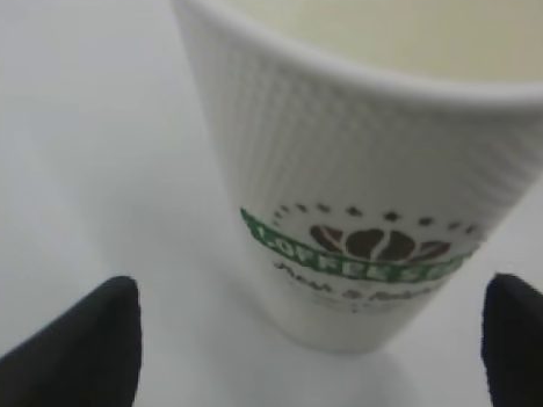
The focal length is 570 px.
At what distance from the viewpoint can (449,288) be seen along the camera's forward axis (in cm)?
17.4

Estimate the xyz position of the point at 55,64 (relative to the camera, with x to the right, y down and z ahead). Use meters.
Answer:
(-0.084, -0.054, 0.225)

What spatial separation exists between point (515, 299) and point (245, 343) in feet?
0.28

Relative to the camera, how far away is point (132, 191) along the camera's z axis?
0.19 m

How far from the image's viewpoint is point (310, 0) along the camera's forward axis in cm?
13.3

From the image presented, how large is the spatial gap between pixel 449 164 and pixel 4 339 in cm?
13.6

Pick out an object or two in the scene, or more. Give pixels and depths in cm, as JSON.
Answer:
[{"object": "cup", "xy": [395, 140], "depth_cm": 7.4}]

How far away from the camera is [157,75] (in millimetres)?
222

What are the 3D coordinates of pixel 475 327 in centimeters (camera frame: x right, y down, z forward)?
(5.9, 3.6, 16.7)

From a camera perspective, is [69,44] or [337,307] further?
[69,44]

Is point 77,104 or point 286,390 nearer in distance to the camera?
point 286,390

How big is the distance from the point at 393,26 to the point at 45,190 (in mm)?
122

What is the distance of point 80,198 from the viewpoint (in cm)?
19.0

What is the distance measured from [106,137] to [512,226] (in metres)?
0.14

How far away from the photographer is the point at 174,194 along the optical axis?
0.628ft

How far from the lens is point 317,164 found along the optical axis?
85 millimetres

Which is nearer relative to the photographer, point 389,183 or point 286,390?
point 389,183

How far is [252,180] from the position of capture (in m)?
0.10
